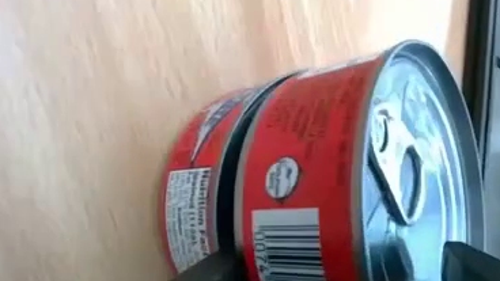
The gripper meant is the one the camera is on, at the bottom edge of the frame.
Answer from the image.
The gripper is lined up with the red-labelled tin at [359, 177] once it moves 0.3 cm right and 2.8 cm up.
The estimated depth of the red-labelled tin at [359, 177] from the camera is 8.7 cm.
